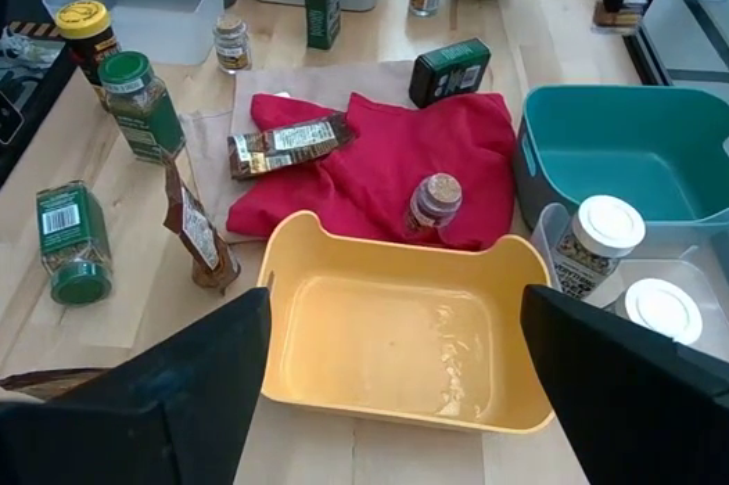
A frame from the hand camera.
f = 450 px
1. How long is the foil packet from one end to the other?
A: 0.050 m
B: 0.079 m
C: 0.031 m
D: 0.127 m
D
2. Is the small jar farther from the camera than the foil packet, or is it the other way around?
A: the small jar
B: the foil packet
B
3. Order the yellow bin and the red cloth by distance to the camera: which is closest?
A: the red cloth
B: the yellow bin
B
